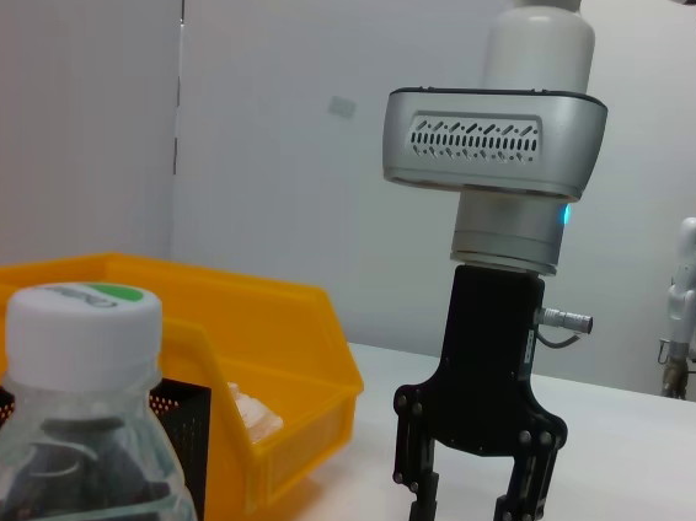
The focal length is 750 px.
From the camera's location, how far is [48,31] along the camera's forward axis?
621 mm

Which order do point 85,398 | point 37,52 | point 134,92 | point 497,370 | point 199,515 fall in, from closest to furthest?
point 85,398 < point 199,515 < point 497,370 < point 37,52 < point 134,92

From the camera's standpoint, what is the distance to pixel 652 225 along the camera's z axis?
7.911 ft

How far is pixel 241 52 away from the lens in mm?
849

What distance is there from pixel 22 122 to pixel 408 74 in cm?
39.7

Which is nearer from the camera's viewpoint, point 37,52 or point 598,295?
point 37,52

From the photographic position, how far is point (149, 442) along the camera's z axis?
0.169 meters

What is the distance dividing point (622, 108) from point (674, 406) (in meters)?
1.865

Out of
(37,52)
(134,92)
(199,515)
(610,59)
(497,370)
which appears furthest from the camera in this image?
(610,59)

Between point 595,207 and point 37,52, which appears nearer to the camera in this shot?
point 37,52

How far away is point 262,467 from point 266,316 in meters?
0.144

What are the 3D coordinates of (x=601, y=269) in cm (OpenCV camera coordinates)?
(83.8, 3.0, 248.4)

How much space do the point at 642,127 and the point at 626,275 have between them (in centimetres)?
48.0

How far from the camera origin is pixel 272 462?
0.386 m

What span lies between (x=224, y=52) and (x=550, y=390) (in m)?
0.510

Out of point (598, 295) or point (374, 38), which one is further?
point (598, 295)

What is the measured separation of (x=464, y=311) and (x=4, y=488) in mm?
242

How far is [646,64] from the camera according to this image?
233.8 centimetres

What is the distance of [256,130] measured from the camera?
856 mm

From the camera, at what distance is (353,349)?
31.66 inches

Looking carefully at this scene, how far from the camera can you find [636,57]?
2343 mm

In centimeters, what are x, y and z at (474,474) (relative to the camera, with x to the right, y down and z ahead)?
(8.6, 14.7, 51.6)

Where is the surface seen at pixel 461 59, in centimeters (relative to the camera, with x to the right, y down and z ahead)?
(12.1, -21.5, 80.0)
